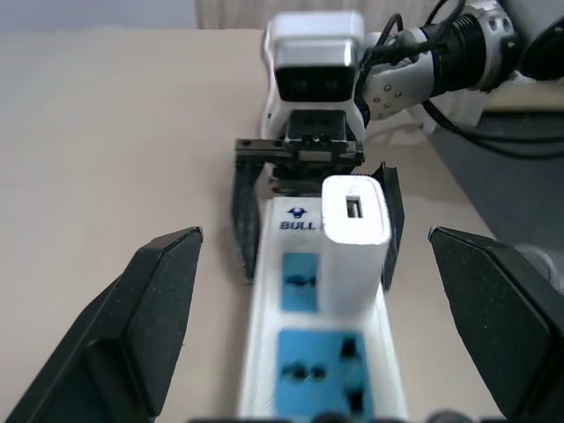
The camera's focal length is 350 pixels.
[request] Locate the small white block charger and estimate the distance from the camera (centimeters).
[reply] (x=353, y=233), 12.3 cm
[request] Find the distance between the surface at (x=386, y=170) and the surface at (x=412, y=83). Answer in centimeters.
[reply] 11.1
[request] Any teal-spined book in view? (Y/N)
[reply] N.
